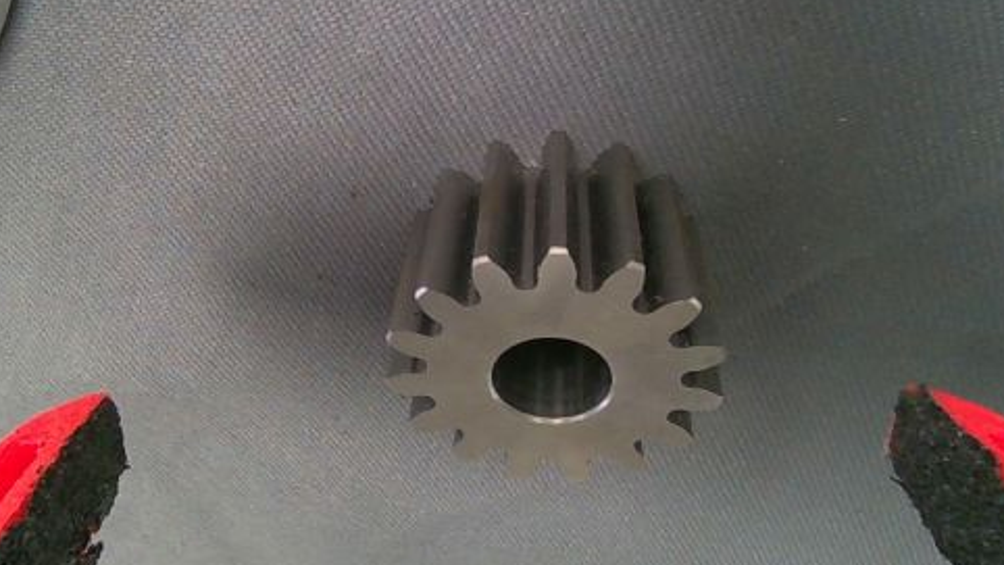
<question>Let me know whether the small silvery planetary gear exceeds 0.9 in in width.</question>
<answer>yes</answer>
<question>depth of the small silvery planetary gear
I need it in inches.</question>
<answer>4 in</answer>
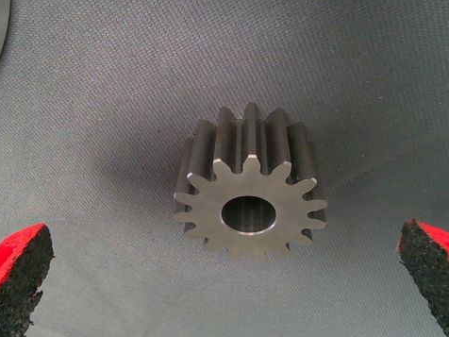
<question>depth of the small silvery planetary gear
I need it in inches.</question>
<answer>4 in</answer>
